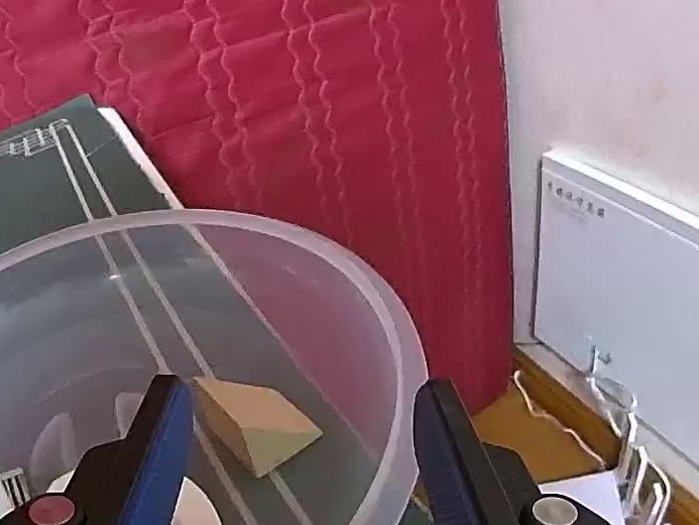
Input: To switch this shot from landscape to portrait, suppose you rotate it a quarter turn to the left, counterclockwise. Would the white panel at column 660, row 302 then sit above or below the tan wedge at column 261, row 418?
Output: Above.
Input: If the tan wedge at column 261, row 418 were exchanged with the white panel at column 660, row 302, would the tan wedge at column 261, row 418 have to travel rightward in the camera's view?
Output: Yes.
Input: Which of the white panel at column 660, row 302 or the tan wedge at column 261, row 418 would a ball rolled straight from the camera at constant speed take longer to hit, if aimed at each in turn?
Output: The white panel.
